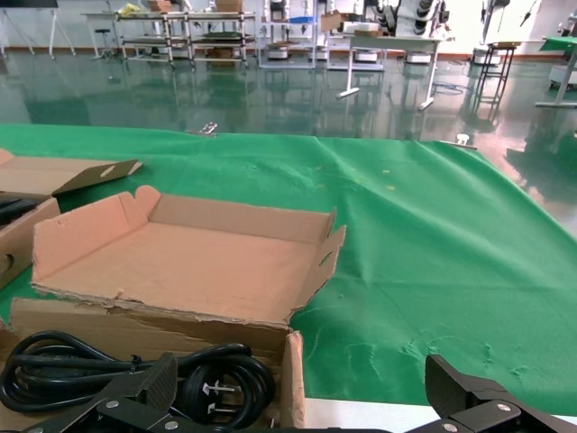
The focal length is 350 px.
1. Length of the straight line joining point (22,139) and point (325,23)?
a: 2.95 meters b: 1.77 meters
a: 2.95 meters
2. Length of the straight line joining point (179,112) and point (93,224)?
a: 1.20 meters b: 0.77 meters c: 2.92 meters d: 1.87 meters
c: 2.92 meters
3. Length of the straight line joining point (507,87) and point (473,68)?
a: 0.34 meters b: 0.73 meters
b: 0.73 meters
4. For point (93,224) and point (325,23), whose distance to the camera is larger?
a: point (93,224) b: point (325,23)
b: point (325,23)
5. Is point (507,87) more remote from the camera than point (12,316)?
a: Yes b: No
a: Yes
6. What depth does the camera see point (22,139) at?
a: 1.05 meters b: 0.71 meters c: 0.48 meters d: 0.33 meters
b: 0.71 meters
7. please estimate depth for point (179,112)
a: 14.98 meters b: 5.18 meters c: 3.04 meters d: 8.81 meters
c: 3.04 meters
8. Work out how far point (473,68) is from the camera's viewpoint.
a: 4.22 meters b: 1.24 meters c: 2.28 meters
a: 4.22 meters
